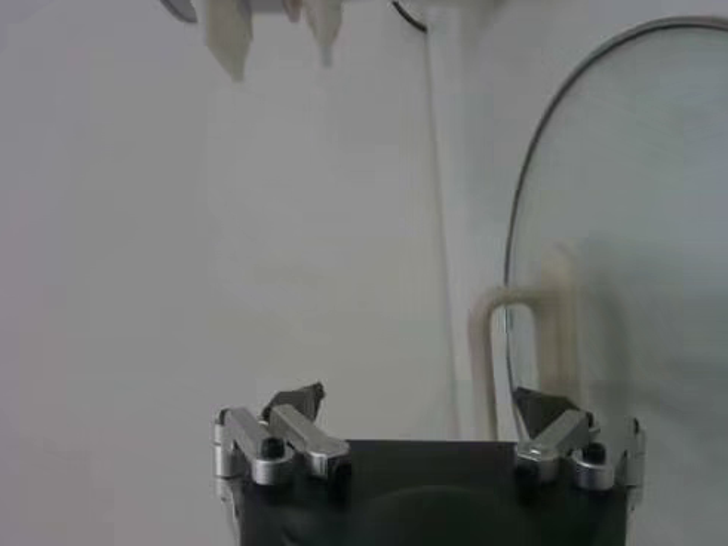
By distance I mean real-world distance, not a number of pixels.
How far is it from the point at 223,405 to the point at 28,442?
0.220m

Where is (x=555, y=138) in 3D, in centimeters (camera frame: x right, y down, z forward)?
(10.7, -7.5, 26.4)

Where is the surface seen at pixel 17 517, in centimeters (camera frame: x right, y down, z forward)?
(-39.1, 27.6, 57.8)

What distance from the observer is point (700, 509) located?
17.4 cm

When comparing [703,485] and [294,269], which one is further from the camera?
[294,269]

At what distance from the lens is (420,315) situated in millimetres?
581

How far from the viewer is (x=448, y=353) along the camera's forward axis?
57.9 cm

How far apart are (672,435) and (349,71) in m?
0.524

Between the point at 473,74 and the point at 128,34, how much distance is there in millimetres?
423

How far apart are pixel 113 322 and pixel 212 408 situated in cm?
15.1

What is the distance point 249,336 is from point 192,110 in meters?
0.271

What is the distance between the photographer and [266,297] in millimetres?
582

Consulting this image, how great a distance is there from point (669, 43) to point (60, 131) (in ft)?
2.046

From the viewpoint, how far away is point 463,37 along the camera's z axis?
418 millimetres

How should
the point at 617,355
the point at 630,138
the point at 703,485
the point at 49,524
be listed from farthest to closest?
the point at 49,524
the point at 617,355
the point at 630,138
the point at 703,485

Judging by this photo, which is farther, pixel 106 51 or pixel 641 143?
pixel 106 51

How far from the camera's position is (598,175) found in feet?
0.736

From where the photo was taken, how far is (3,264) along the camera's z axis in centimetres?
58.2

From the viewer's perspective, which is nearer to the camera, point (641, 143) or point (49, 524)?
point (641, 143)

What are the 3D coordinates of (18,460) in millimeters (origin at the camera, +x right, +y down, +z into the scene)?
(-391, 213, 579)

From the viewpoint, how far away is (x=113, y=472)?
1.898 ft

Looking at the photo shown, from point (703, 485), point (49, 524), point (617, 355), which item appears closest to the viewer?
point (703, 485)

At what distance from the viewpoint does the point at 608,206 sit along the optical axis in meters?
0.218
